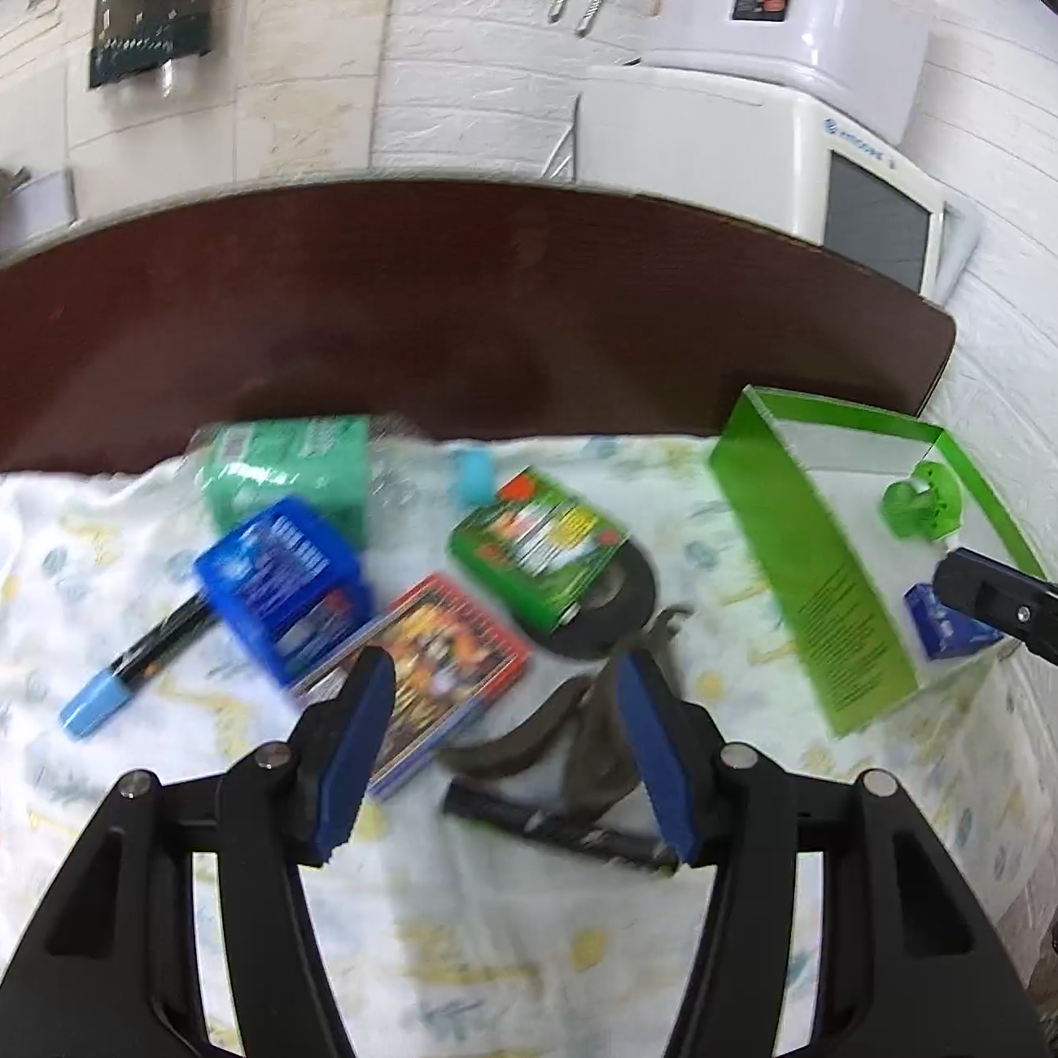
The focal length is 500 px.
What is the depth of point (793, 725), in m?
0.207
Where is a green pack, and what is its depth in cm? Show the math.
Location: (535, 545)
Opposite edges: (477, 508), (589, 586)
Size in pixels = sqrt((589 - 477)^2 + (586 - 508)^2) = 136 px
Real size ≈ 5.9 cm
Depth = focal length * real size / size in pixels = 500 * 5.9 / 136 = 21.7 cm
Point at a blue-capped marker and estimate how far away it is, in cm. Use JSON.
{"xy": [115, 684], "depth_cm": 15.8}
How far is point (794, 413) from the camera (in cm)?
29.4
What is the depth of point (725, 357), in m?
0.264
